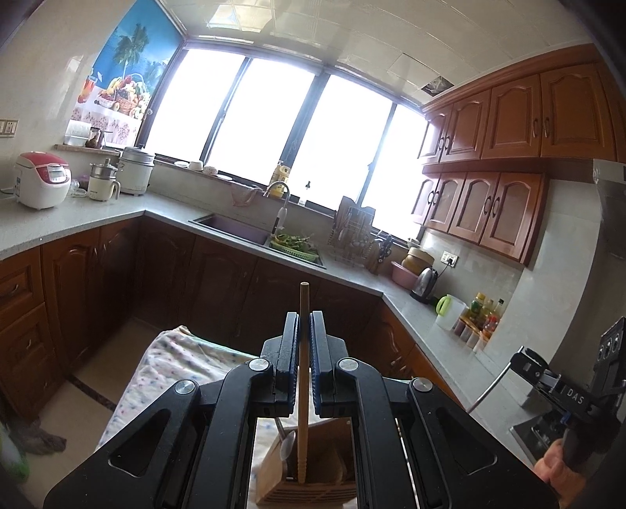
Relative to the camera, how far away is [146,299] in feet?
4.11

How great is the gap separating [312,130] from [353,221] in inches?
33.28

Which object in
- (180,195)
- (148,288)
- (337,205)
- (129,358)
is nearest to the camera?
(129,358)

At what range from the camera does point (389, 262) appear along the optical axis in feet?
5.68

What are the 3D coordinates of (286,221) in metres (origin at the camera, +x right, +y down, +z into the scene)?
(-0.105, -0.250, 1.683)

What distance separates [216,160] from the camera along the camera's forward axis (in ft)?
5.84

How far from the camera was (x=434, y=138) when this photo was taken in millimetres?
1422

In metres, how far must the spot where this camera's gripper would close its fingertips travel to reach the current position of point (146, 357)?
0.43

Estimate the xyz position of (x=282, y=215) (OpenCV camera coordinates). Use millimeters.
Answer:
(-122, -271, 1575)

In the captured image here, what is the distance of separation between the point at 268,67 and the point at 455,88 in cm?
149.7

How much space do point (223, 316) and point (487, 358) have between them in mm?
1368

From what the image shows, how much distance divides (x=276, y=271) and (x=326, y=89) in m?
1.57

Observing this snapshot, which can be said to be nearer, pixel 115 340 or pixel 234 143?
pixel 115 340

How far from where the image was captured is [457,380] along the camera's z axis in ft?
1.92

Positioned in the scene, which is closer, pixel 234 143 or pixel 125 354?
pixel 125 354

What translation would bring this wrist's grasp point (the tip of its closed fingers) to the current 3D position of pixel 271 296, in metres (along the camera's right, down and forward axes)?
(-0.157, 0.174, 1.146)

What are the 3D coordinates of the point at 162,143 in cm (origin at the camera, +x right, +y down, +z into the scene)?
(-120.7, -99.2, 168.3)

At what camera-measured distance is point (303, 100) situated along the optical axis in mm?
1677

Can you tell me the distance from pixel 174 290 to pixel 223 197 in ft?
2.50

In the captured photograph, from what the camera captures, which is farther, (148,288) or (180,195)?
(180,195)

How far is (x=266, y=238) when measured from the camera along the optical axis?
1546 mm

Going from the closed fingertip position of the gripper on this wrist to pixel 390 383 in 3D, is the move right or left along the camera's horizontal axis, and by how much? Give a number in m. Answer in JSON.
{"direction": "right", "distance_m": 0.027}

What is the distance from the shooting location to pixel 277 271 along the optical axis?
1.24 m

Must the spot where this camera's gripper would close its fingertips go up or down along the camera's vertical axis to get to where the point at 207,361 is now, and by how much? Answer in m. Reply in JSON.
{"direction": "down", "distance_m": 0.187}

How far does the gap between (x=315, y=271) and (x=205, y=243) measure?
0.59 m

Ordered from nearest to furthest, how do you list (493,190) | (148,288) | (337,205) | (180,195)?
(493,190), (148,288), (180,195), (337,205)

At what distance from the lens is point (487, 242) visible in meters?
0.91
